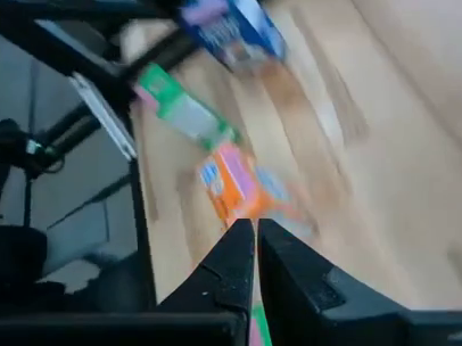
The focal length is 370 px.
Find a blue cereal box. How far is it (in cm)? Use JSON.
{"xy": [224, 18], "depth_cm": 40.9}
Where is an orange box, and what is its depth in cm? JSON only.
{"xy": [249, 195], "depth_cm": 29.2}
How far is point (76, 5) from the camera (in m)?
0.527
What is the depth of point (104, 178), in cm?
63.7
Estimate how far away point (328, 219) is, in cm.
37.7
